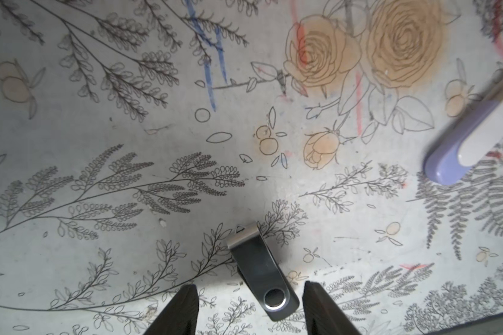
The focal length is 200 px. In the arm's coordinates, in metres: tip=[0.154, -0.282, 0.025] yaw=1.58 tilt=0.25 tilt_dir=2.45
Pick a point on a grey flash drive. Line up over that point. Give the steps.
Grey flash drive: pixel (258, 270)
Going straight down, the gripper lands at: (245, 284)
Offset right in the picture ~ 0.007 m
Offset up in the picture ~ 0.007 m
Picture right, in the arm's axes = (cos(yaw), sin(yaw)) = (cos(1.58), sin(1.58)) = (-0.009, 1.000)
Picture up, in the arm's axes = (-sin(yaw), cos(yaw)) = (-1.000, -0.009)
Move = offset right * picture right + offset up * picture up = 0.007 * (-0.009, 1.000) + 0.007 * (-1.000, -0.009) = (-0.007, 0.007) m
Target = tip + move = (0.154, -0.282) + (-0.007, 0.007) = (0.147, -0.275) m
Length of the move = sqrt((-0.007)**2 + 0.007**2) = 0.010 m
Lined up before moving (within 0.02 m)? 0.010 < 0.02, so yes
